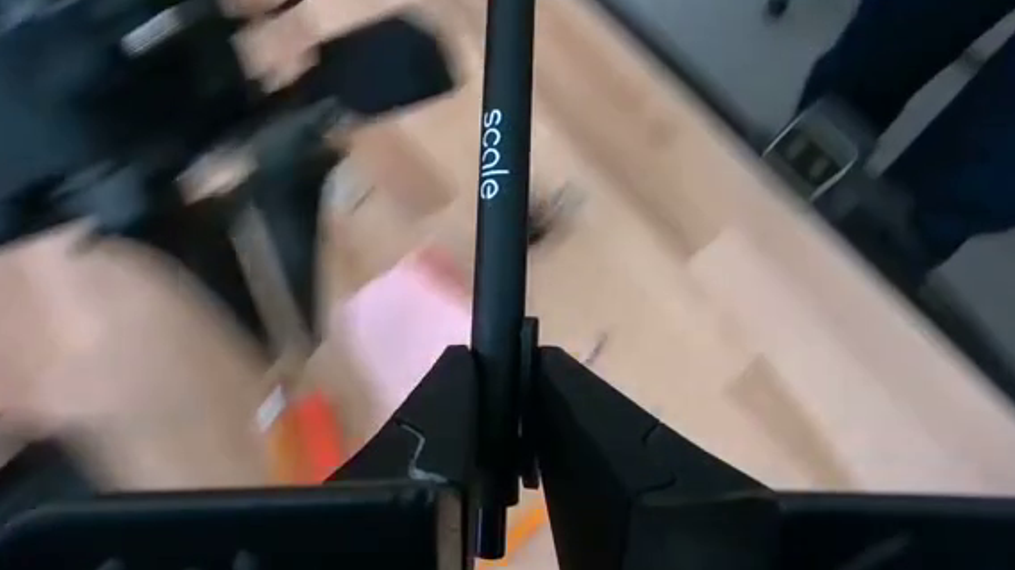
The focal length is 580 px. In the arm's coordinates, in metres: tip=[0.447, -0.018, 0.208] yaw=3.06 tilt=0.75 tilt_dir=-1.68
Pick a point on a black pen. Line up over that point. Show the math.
Black pen: pixel (506, 165)
Where the gripper would land: (521, 379)
Gap right in the image ≈ -0.004 m
Gap up in the image ≈ 0.034 m
Image right, in the arm's axes = (cos(yaw), sin(yaw)) = (cos(3.06), sin(3.06)) = (-0.997, 0.082)
Image up, in the arm's axes = (-sin(yaw), cos(yaw)) = (-0.082, -0.997)
Move = gap right × image right + gap up × image up = -0.004 × (-0.997, 0.082) + 0.034 × (-0.082, -0.997) = (0.001, -0.034) m
New position = tip + move = (0.447, -0.018) + (0.001, -0.034) = (0.448, -0.052) m
Distance to move = √(0.001² + (-0.034)²) = 0.034 m
Lined up to begin with (within 0.02 m)? 0.034 ≥ 0.02, so no
